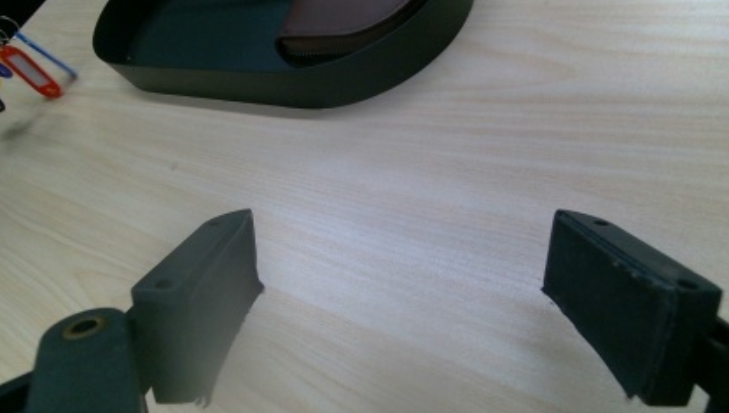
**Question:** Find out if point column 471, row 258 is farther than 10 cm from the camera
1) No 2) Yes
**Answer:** 2

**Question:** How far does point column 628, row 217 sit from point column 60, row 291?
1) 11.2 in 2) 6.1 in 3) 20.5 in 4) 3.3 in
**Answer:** 1

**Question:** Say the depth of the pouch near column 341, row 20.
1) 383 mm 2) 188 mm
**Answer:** 2

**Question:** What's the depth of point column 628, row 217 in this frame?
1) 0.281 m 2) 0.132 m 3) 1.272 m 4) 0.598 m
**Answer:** 2

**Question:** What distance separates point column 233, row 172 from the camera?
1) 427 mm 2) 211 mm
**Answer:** 2

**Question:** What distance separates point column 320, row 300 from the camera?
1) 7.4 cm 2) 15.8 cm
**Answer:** 2

